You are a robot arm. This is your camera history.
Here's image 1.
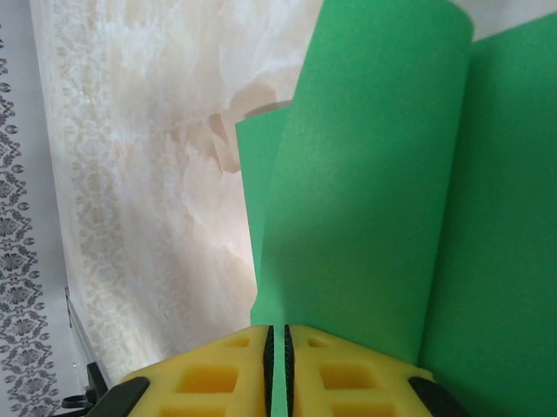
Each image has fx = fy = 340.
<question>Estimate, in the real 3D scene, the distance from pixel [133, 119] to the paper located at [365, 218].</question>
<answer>165 millimetres</answer>
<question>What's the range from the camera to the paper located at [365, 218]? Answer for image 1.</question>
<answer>70 millimetres</answer>
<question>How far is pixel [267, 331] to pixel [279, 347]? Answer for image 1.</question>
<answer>15 millimetres</answer>
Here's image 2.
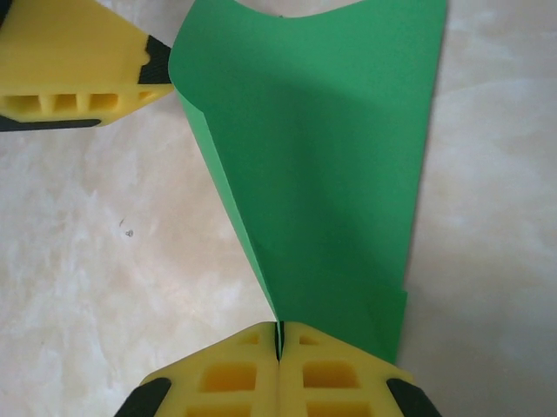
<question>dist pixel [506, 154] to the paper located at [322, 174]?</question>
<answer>53 millimetres</answer>
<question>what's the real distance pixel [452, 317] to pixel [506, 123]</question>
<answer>55 millimetres</answer>
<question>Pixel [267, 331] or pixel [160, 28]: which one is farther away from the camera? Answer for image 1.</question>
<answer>Pixel [160, 28]</answer>
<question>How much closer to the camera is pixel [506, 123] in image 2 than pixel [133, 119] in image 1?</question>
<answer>96 millimetres</answer>
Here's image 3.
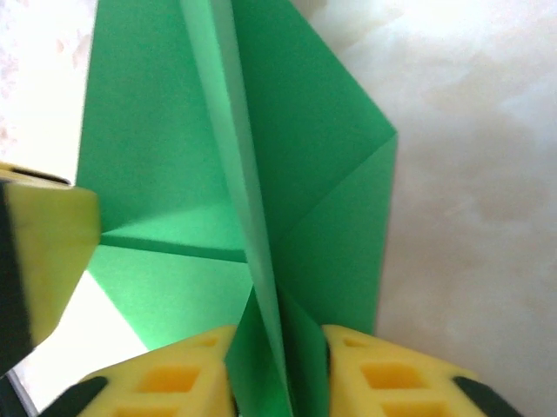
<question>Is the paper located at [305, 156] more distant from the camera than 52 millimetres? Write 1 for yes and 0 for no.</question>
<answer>1</answer>
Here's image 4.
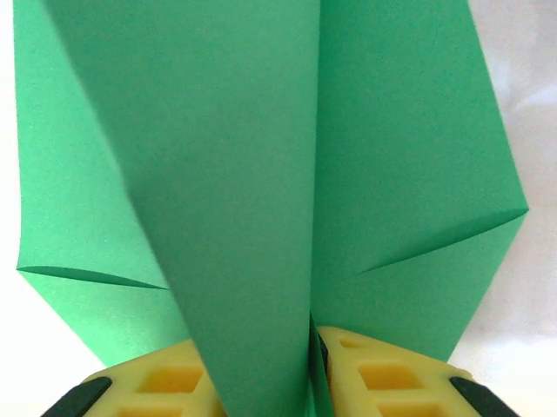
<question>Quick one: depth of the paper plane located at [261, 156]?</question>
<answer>53 millimetres</answer>
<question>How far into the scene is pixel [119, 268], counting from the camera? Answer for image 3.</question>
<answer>110 millimetres</answer>
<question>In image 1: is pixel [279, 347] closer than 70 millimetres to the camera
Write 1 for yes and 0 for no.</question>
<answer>0</answer>
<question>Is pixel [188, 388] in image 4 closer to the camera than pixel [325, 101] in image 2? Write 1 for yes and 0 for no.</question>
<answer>1</answer>
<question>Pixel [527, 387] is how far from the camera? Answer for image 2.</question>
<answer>78 millimetres</answer>
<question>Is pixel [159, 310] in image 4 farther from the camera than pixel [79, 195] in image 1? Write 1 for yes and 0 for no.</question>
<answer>0</answer>
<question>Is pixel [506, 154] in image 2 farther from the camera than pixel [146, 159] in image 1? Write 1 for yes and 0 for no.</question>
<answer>0</answer>
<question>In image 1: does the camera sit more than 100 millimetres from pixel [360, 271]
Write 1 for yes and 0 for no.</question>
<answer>0</answer>
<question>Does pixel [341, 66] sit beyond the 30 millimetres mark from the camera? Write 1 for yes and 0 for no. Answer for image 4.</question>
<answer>1</answer>
